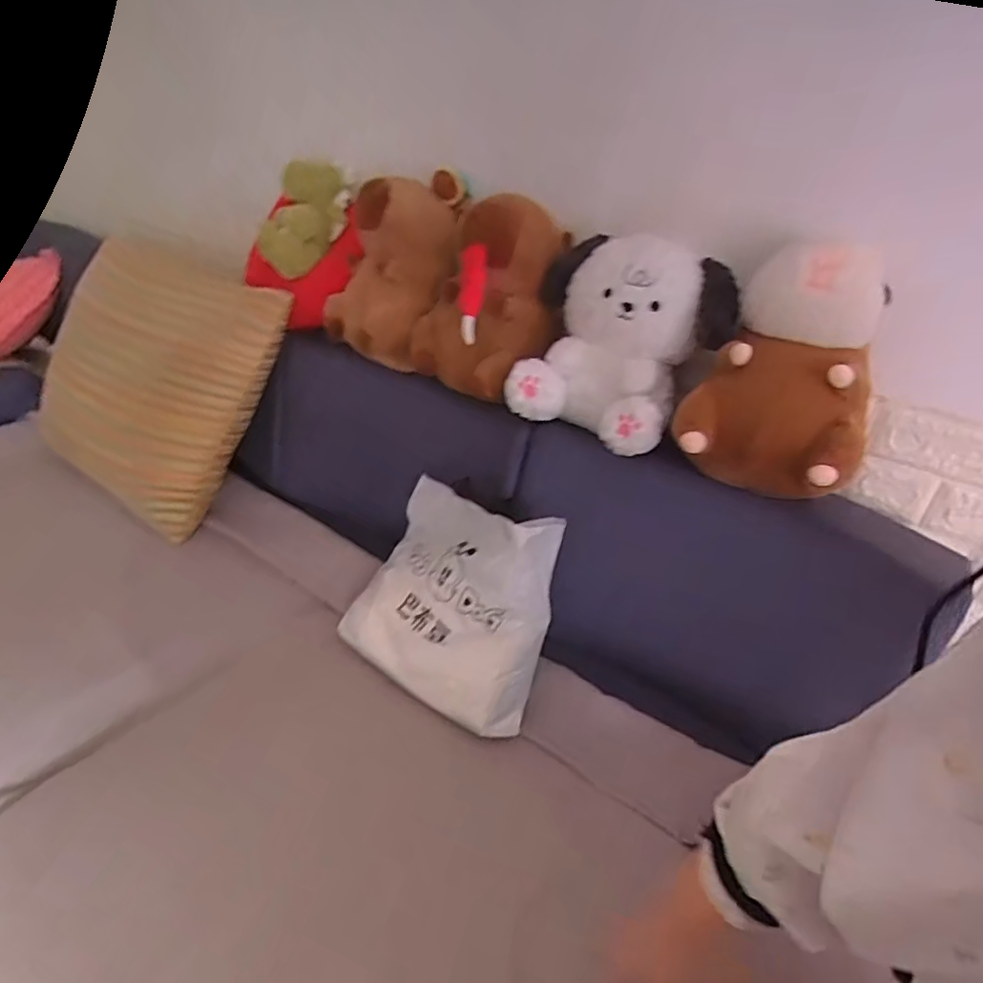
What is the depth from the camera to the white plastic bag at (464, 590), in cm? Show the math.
Edge pixels: (550, 517), (479, 737)
True size across the line of sight ~ 33.8 cm
Apparent size = sqrt((550 - 479)**2 + (737 - 517)**2) = 231 px
Focal length ~ 580 px
Distance = focal length * true size / apparent size = 580 * 33.8 / 231 = 84.9 cm
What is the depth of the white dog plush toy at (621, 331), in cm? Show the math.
Edge pixels: (686, 246), (608, 449)
True size across the line of sight ~ 28.3 cm
Apparent size = sqrt((686 - 608)**2 + (449 - 246)**2) = 217 px
Distance = focal length * true size / apparent size = 580 * 28.3 / 217 = 75.6 cm
